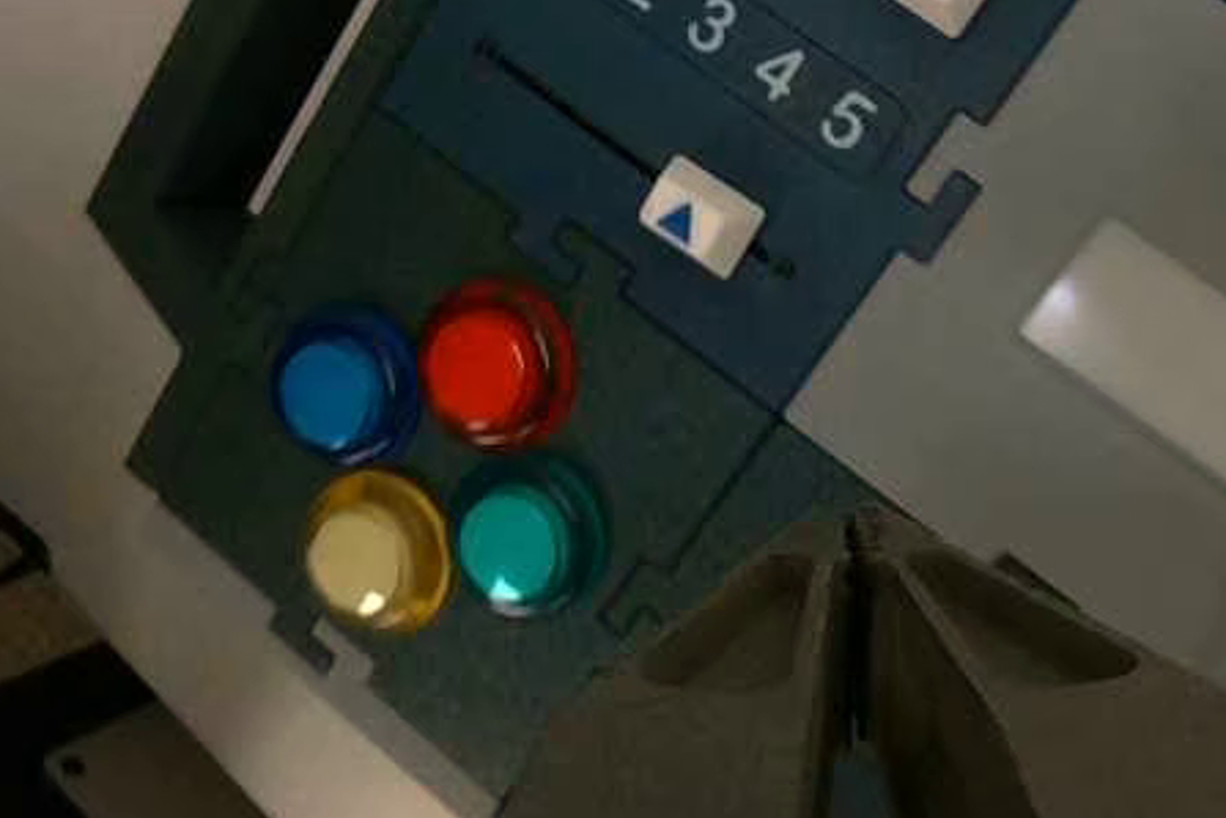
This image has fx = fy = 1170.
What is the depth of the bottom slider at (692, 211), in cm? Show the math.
Actual size ≈ 2.0 cm
Opposite edges: (652, 184), (748, 248)
Size in pixels = √((748 − 652)² + (248 − 184)²) = 115 px
Distance = focal length × actual size / size in pixels = 1170 × 2.0 / 115 = 20.3 cm
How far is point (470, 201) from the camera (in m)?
0.22
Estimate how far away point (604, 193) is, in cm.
21.5
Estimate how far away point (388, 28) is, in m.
0.22
